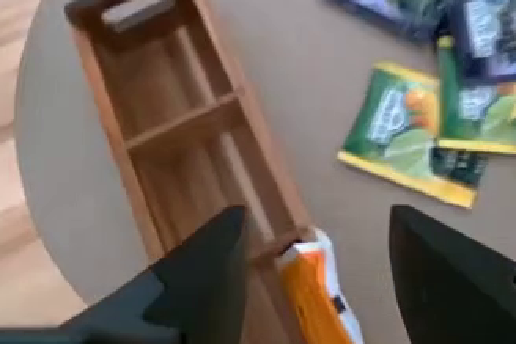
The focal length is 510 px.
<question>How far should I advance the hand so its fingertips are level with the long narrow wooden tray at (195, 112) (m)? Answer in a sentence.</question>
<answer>I'd say 0.154 meters.</answer>
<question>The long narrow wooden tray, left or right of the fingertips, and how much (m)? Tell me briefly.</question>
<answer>Looks like 0.051 meters to the left.</answer>
